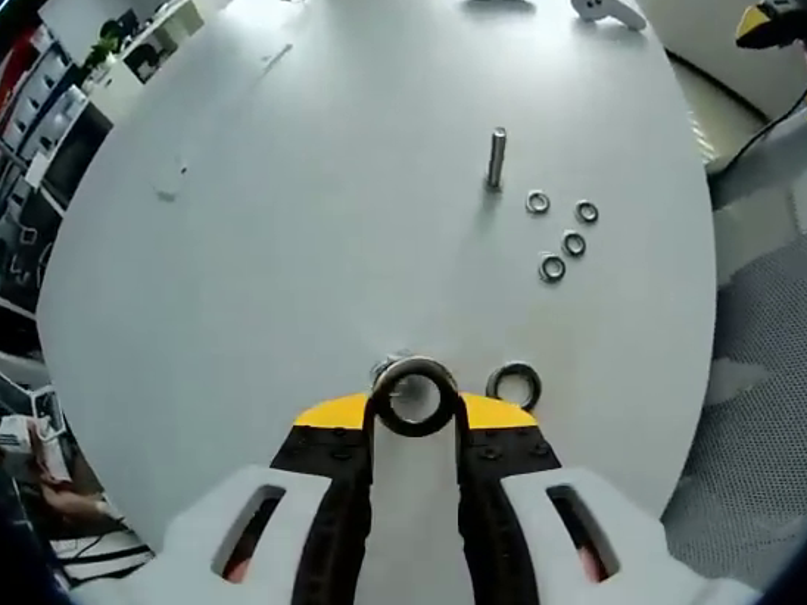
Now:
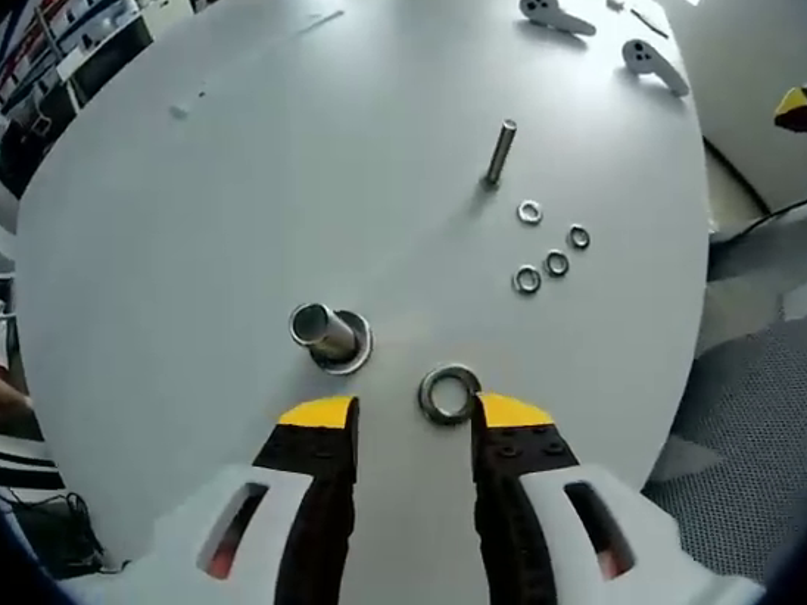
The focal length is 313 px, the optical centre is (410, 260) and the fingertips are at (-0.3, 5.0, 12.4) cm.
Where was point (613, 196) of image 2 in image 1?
[606, 159]
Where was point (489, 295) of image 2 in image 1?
[522, 292]
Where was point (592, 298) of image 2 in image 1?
[614, 269]
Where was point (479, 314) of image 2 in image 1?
[517, 313]
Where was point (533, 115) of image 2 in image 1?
[507, 94]
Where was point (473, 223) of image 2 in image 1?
[487, 228]
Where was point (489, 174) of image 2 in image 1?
[490, 178]
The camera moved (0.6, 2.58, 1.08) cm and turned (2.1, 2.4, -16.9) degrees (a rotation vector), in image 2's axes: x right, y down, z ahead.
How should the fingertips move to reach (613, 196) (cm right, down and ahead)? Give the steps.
Same point in image 1: (606, 159)
Lens distortion: too large to triangulate
Depth ≈ 22.0 cm
Right of the camera ≈ 17.1 cm
Down from the camera ≈ -5.4 cm
From the fingertips = (right, down, depth) - fingertips = (17.1, -5.4, 22.0) - (-0.3, 5.0, 12.4) = (17.4, -10.4, 9.6) cm
Is that point where the fingertips would close? no
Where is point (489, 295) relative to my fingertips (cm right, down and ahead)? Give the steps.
Same point in image 1: (522, 292)
Lens distortion: small
Corrected for the turn = (522, 292) rotated by (-2.1, -2.4, 16.9) degrees = (493, 332)
Disparity in y = 332 - 295 = 37 px
Pixels from centre = 332 - 260 = 72 px
Depth = (focal length × move down - pixels from centre × move ahead) / disparity = (313 × 2.58 - 72 × 1.08) / 37 = (807.54 - 77.76) / 37 = 729.78 / 37 = 19.7 cm
Right of the camera ≈ 5.1 cm
Down from the camera ≈ 2.3 cm
From the fingertips = (right, down, depth) - fingertips = (5.1, 2.3, 19.7) - (-0.3, 5.0, 12.4) = (5.4, -2.7, 7.3) cm
Is that point where the fingertips would close? no
